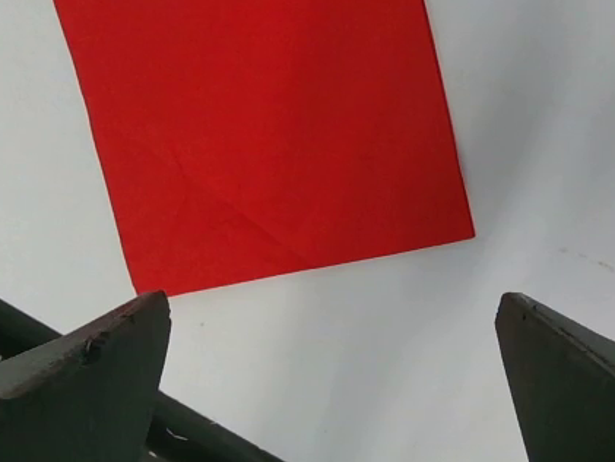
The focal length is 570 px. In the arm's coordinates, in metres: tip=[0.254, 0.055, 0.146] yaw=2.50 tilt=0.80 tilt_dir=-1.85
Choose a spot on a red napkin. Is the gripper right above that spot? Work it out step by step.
Red napkin: pixel (244, 21)
Spot straight below the gripper: (428, 232)
Offset right in the image: about -0.093 m
Offset up in the image: about 0.103 m
Image right, in the arm's axes = (cos(yaw), sin(yaw)) = (cos(2.50), sin(2.50)) = (-0.801, 0.598)
Image up, in the arm's axes = (-sin(yaw), cos(yaw)) = (-0.598, -0.801)
Move = offset right * image right + offset up * image up = -0.093 * (-0.801, 0.598) + 0.103 * (-0.598, -0.801) = (0.013, -0.138) m
Goal = tip + move = (0.254, 0.055) + (0.013, -0.138) = (0.267, -0.083) m
Distance to move = sqrt(0.013^2 + (-0.138)^2) = 0.139 m
Lined up (within 0.02 m)? 0.139 >= 0.02, so no
